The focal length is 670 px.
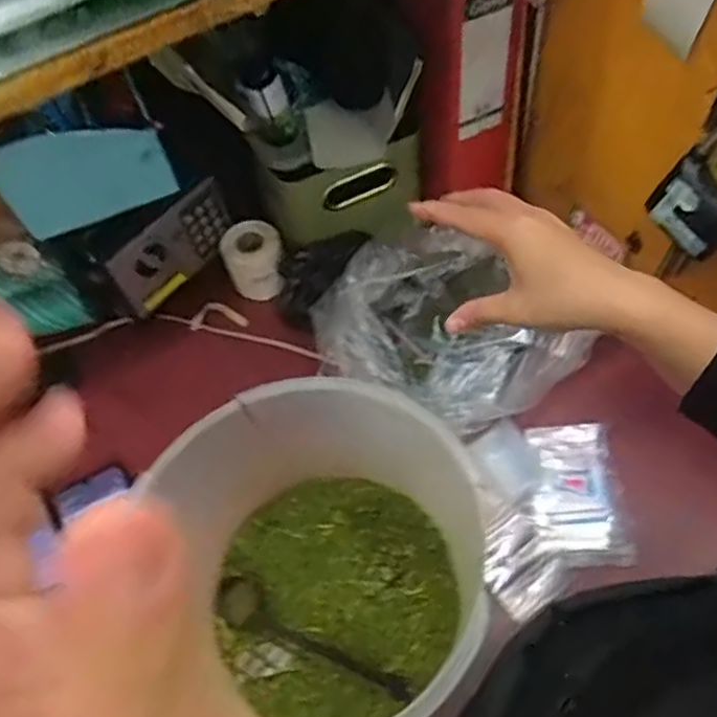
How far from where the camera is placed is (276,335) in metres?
0.80

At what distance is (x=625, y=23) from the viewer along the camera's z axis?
1.810 ft

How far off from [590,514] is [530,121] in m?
0.42

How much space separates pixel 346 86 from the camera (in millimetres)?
719

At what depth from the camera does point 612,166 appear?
0.67 metres

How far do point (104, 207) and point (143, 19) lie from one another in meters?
0.30

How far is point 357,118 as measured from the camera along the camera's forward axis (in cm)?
72.8

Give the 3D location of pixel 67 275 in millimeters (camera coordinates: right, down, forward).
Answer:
(-328, -91, 805)

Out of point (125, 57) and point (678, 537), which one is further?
point (678, 537)

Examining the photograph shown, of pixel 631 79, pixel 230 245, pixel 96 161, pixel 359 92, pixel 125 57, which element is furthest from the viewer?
pixel 230 245

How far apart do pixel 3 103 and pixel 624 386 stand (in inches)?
21.85

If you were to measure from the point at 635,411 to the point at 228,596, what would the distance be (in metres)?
0.43

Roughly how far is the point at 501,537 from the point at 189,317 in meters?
0.44

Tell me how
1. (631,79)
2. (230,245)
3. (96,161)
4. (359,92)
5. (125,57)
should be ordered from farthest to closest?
(230,245) → (359,92) → (96,161) → (631,79) → (125,57)

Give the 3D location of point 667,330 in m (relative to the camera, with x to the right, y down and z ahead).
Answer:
(0.192, -0.018, 0.404)

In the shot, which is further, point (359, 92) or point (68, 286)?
point (68, 286)

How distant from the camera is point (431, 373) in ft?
2.31

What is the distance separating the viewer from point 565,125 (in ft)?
2.26

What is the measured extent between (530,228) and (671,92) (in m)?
0.23

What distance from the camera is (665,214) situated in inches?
20.68

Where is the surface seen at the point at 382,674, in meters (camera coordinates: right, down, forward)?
(0.018, 0.238, 0.485)

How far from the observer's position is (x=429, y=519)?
1.924ft

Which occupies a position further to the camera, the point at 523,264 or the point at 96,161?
the point at 96,161
